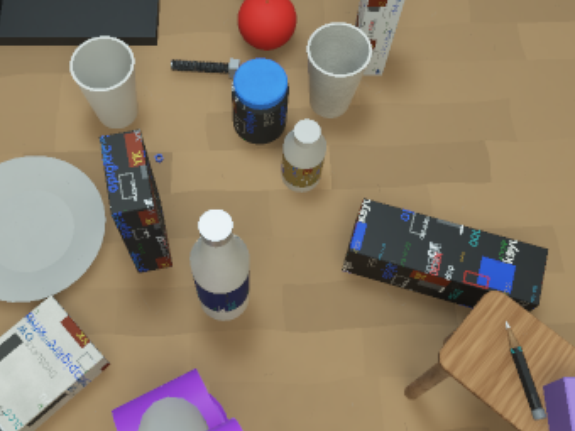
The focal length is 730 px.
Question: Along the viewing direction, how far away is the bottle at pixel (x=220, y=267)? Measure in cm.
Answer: 69.8 cm

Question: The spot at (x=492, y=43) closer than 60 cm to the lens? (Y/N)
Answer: N

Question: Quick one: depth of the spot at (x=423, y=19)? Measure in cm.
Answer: 102.0 cm

